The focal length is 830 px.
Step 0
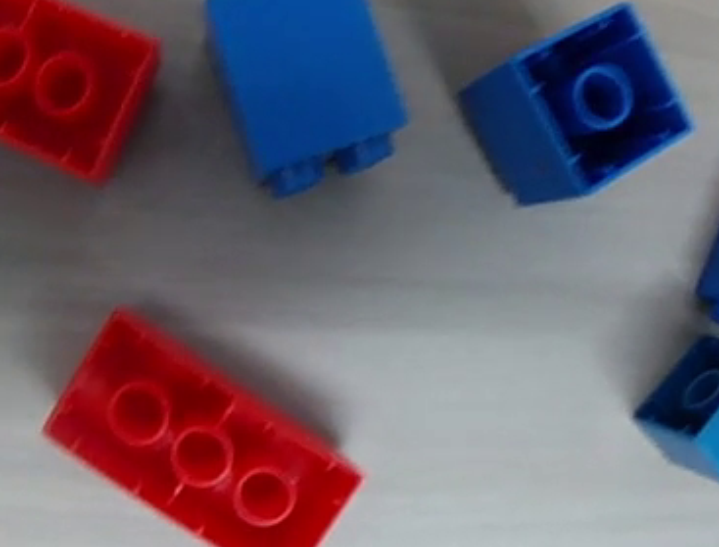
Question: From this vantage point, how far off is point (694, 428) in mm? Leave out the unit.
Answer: 188

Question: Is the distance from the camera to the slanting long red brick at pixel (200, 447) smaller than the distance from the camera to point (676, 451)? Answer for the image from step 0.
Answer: yes

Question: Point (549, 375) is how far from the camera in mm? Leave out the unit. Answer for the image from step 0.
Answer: 205

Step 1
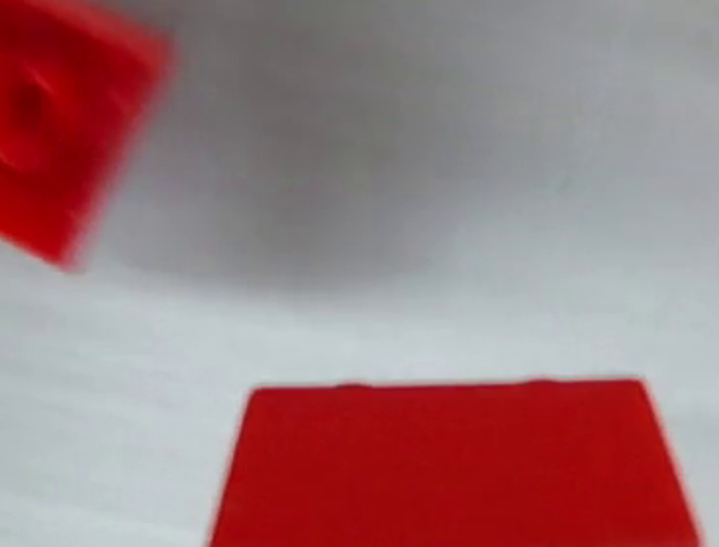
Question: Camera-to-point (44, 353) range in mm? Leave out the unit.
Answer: 135

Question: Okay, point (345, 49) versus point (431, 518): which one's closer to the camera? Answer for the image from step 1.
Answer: point (431, 518)

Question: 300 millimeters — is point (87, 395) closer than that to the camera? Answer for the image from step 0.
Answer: yes

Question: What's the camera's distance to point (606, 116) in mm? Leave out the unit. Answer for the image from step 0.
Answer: 169

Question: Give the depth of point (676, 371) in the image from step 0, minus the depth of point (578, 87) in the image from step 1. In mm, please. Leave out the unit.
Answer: 81

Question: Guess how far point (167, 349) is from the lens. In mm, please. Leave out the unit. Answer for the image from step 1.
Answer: 137

